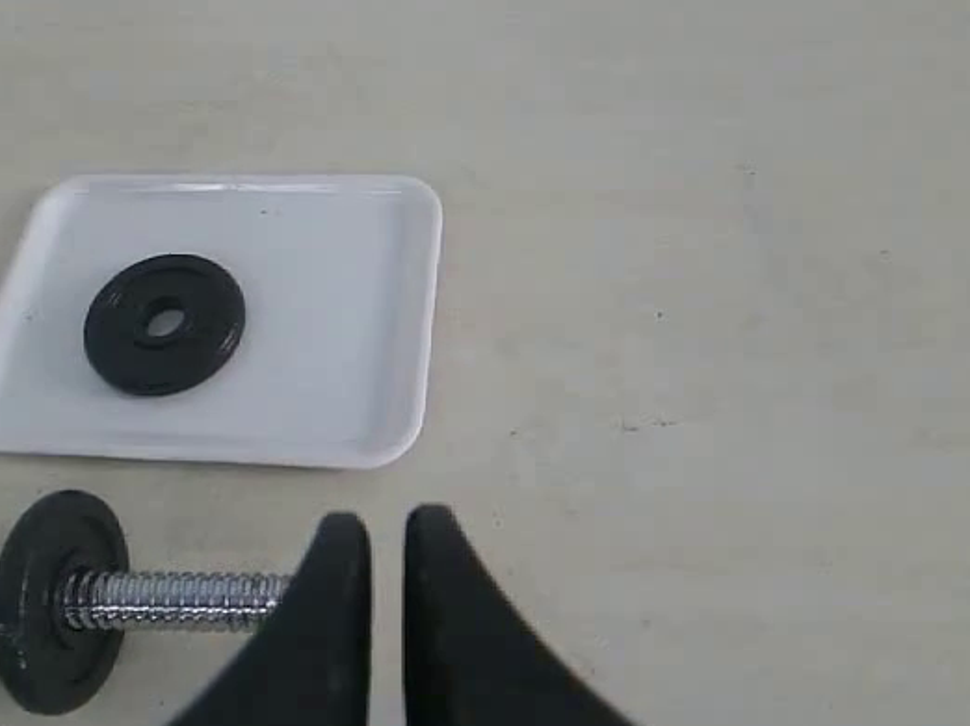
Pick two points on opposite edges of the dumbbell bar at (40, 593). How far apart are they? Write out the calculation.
Actual span ~ 8.3 cm
Opposite edges: (40, 500), (40, 712)
Span in the image = 712 - 500 = 212 px
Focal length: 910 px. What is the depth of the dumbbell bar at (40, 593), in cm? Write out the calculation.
Distance from the camera = focal length * actual span / span in the image = 910 * 8.3 / 212 = 35.6 cm
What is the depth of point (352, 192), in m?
0.56
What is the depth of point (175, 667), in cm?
42.2
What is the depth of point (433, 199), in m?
0.54
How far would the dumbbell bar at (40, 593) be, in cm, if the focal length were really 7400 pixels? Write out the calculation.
Distance from the camera = focal length * actual span / span in the image = 7400 * 8.3 / 212 = 289.7 cm
